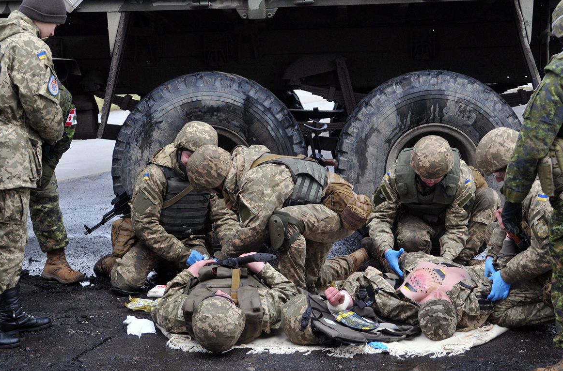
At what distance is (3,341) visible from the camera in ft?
12.8

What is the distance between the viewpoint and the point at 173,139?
228 inches

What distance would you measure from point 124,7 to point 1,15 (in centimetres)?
123

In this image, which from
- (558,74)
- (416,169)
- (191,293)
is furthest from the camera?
(416,169)

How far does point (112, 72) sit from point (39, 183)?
1.22 m

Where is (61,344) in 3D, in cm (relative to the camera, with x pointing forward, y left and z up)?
(397, 124, -90)

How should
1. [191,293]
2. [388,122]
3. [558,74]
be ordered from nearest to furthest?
[558,74]
[191,293]
[388,122]

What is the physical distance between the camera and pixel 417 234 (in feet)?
16.3

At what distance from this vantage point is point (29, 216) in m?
7.64

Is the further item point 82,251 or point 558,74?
point 82,251

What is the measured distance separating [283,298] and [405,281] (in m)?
0.75

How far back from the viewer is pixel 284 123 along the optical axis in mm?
5746

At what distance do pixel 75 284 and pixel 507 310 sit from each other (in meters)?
2.99

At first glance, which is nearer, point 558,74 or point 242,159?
point 558,74

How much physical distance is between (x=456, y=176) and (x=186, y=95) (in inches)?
90.0

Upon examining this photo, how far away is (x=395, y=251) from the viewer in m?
4.90

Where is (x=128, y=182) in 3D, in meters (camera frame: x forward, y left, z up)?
(5.76, 1.25, 0.03)

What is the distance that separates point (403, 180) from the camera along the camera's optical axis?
16.0 ft

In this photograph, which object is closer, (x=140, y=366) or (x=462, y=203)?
(x=140, y=366)

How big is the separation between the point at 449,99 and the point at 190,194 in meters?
2.26

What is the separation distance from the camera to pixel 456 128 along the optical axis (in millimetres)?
5722

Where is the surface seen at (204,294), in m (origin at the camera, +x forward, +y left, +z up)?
(3.89, 0.43, -0.60)

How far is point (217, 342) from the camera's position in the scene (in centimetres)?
361
